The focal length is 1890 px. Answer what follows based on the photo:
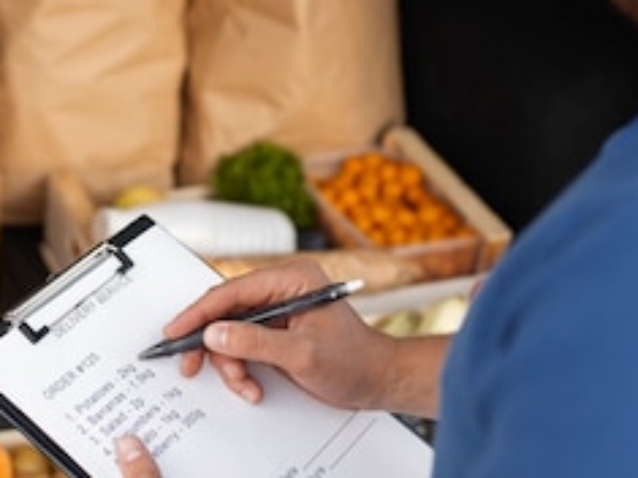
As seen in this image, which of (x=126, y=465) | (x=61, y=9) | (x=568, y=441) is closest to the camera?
(x=568, y=441)

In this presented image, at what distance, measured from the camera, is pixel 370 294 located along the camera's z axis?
2.70 meters

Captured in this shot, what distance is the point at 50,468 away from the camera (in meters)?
2.32

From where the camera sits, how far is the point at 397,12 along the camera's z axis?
310cm

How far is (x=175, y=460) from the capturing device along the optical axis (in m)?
1.47

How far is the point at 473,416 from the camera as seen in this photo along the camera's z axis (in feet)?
3.09

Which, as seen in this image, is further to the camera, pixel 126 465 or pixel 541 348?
pixel 126 465

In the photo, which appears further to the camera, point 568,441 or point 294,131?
point 294,131

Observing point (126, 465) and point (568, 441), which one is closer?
point (568, 441)

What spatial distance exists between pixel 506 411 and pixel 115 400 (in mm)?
663

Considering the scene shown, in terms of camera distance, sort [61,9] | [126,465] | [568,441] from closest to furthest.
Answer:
[568,441] < [126,465] < [61,9]

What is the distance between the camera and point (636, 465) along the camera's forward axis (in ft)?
2.78

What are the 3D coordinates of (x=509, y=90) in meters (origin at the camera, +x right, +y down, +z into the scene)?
(0.29, -0.23, 2.93)

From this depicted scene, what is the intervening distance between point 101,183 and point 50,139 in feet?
0.42

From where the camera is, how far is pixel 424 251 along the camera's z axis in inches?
112

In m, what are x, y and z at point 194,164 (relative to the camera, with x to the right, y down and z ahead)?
(-0.20, -0.12, 3.01)

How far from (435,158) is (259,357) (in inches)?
60.8

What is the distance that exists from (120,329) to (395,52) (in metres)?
1.58

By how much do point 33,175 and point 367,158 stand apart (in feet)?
1.77

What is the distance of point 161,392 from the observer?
4.99ft

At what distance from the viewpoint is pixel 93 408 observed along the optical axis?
1.49m

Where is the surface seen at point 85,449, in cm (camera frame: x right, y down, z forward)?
(-18, 16, 146)

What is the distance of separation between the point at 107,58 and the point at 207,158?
25cm
